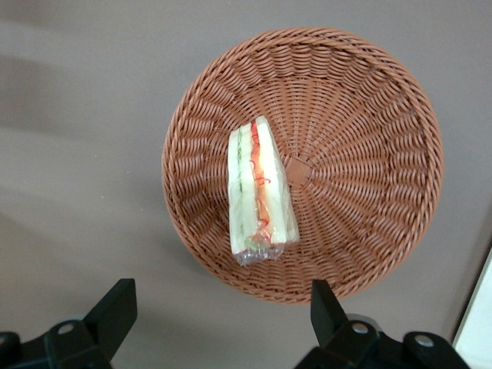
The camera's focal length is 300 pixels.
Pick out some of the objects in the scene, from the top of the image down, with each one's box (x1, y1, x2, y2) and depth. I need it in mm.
1. brown wicker basket: [162, 28, 443, 303], 339 mm
2. wrapped sandwich: [228, 116, 299, 265], 257 mm

